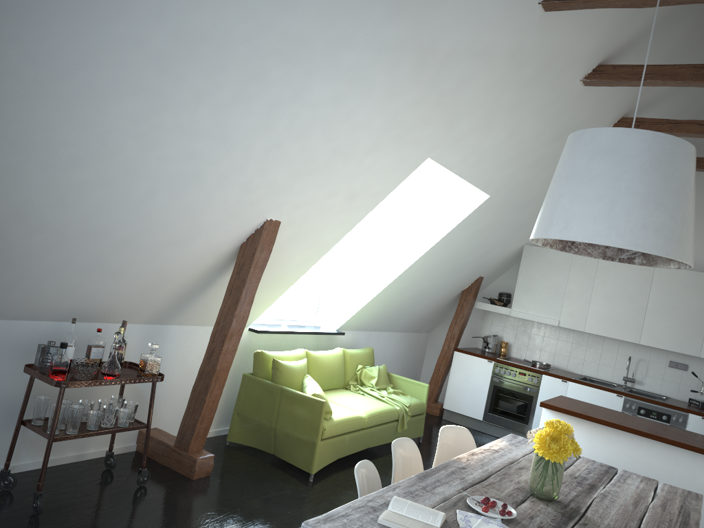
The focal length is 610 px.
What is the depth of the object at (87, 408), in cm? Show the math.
Endpoints: (86, 399), (86, 422)
Physical size ≈ 14.1 cm
Size in pixels = 422 - 399 = 23 px
Distance from the camera = focal length * physical size / size in pixels = 610 * 14.1 / 23 = 374.0 cm
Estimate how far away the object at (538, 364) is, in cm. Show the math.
Endpoints: (523, 361), (551, 365)
Physical size ≈ 34.2 cm
Size in pixels = sqrt((551 - 523)^2 + (365 - 361)^2) = 28 px
Distance from the camera = focal length * physical size / size in pixels = 610 * 34.2 / 28 = 745.1 cm
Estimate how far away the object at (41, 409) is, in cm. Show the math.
Endpoints: (42, 395), (38, 426)
Physical size ≈ 17.9 cm
Size in pixels = sqrt((42 - 38)^2 + (426 - 395)^2) = 31 px
Distance from the camera = focal length * physical size / size in pixels = 610 * 17.9 / 31 = 352.2 cm
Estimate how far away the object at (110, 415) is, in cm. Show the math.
Endpoints: (113, 403), (106, 428)
Physical size ≈ 15.7 cm
Size in pixels = sqrt((113 - 106)^2 + (428 - 403)^2) = 26 px
Distance from the camera = focal length * physical size / size in pixels = 610 * 15.7 / 26 = 368.3 cm
